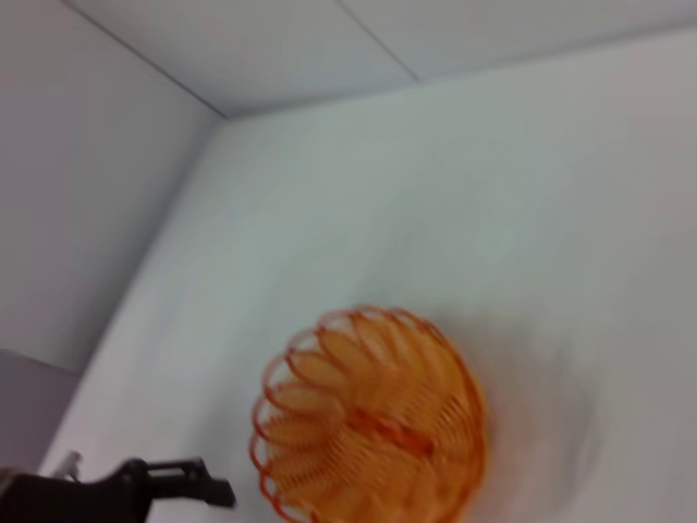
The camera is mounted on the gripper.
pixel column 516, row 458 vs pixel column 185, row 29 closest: pixel column 516, row 458
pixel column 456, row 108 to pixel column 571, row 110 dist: 113 mm
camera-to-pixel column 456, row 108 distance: 534 mm
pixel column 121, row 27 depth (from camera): 772 mm
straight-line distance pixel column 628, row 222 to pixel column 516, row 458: 144 mm
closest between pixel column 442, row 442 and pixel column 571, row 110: pixel column 442, row 442
